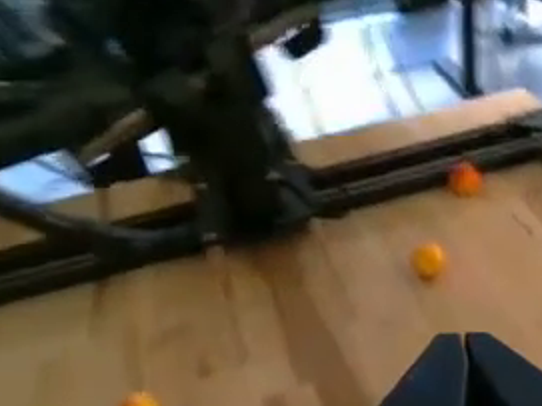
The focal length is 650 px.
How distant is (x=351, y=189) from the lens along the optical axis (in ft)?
2.356

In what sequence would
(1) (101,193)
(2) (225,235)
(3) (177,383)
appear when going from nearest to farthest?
1. (3) (177,383)
2. (2) (225,235)
3. (1) (101,193)

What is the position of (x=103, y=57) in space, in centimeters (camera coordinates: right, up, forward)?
(-23.7, 21.2, 103.9)

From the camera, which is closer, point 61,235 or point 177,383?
point 177,383

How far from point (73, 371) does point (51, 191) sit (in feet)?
1.105

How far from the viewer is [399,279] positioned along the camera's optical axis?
0.595 metres

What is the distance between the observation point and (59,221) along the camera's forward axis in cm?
68.0

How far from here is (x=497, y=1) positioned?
11.208 ft

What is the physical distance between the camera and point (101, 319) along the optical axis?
64.2 cm

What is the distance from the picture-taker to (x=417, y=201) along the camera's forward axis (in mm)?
694

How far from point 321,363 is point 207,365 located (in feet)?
0.321

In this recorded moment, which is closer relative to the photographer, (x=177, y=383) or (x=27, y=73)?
(x=177, y=383)

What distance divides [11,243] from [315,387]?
0.410 m

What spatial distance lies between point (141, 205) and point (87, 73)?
1.030 feet

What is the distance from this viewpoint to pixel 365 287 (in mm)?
595

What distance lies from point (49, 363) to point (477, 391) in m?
0.581

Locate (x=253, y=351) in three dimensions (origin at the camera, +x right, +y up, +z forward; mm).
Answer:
(-14, -127, 562)

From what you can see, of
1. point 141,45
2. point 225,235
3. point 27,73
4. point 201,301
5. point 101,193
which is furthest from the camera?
point 27,73

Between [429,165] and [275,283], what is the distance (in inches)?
9.12

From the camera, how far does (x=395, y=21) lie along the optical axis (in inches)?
141.52

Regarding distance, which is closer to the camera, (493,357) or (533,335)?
(493,357)

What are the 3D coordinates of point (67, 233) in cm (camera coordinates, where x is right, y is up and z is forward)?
(-19.1, -3.1, 68.2)

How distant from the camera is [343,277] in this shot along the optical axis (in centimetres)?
61.6
